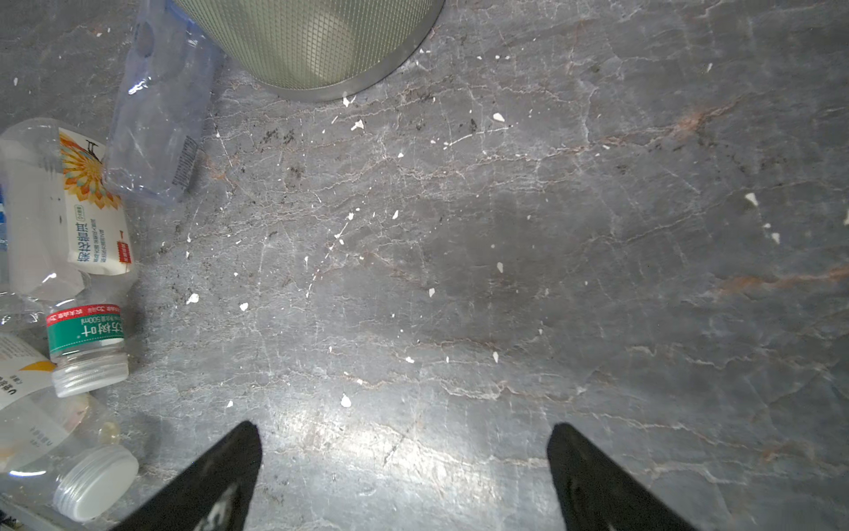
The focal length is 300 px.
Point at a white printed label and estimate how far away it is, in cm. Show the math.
Pixel: (95, 220)
Opposite edges: (87, 137), (101, 274)
Size in pixels = √((101 − 87)² + (274 − 137)²) = 138 px
Real size ≈ 11.5 cm
Depth = focal length × real size / size in pixels = 300 × 11.5 / 138 = 25.0 cm
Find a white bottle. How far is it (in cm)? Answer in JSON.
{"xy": [66, 465], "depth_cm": 20.9}
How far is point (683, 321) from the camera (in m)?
0.179
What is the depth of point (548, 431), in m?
0.186
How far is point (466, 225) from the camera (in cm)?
21.5
